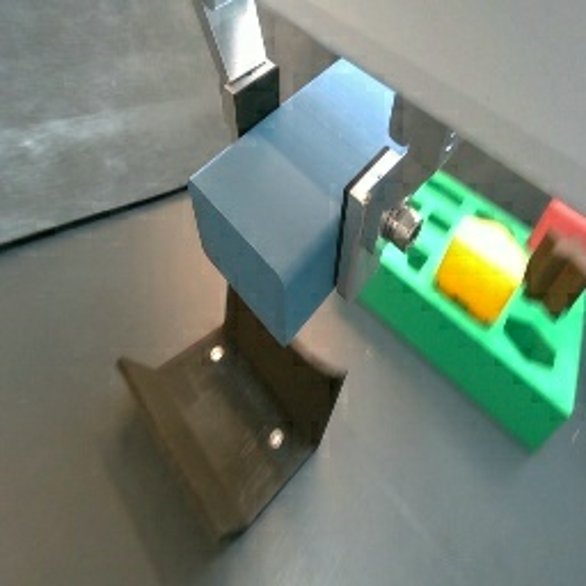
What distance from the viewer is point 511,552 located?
0.273 m

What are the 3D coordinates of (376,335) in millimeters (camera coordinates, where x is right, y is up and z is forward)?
(95, -34, 377)

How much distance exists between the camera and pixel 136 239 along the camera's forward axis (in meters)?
0.381

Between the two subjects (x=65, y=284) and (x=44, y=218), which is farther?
(x=44, y=218)

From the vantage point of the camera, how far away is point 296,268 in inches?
4.45

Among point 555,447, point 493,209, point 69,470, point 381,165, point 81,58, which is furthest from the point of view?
point 493,209

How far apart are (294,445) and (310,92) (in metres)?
0.199

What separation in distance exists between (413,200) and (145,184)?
330 mm

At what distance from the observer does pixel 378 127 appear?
0.458 ft

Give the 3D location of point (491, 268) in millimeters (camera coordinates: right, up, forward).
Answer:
(181, 16, 314)

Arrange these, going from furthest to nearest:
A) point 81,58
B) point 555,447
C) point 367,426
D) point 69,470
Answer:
point 81,58
point 555,447
point 367,426
point 69,470

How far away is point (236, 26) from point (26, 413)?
0.829 feet

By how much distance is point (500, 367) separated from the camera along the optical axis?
1.063 feet

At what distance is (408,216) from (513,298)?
13.18 inches

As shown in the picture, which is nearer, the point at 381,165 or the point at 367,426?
the point at 381,165

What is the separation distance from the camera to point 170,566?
222 mm

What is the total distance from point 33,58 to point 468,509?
1.677 feet

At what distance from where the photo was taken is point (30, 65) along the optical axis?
1.163 ft

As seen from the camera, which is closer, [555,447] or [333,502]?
[333,502]

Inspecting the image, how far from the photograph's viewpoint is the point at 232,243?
0.414 feet

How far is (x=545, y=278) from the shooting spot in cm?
36.5

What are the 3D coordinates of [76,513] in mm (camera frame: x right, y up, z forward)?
(-135, -107, 227)

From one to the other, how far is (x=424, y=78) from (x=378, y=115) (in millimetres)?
77
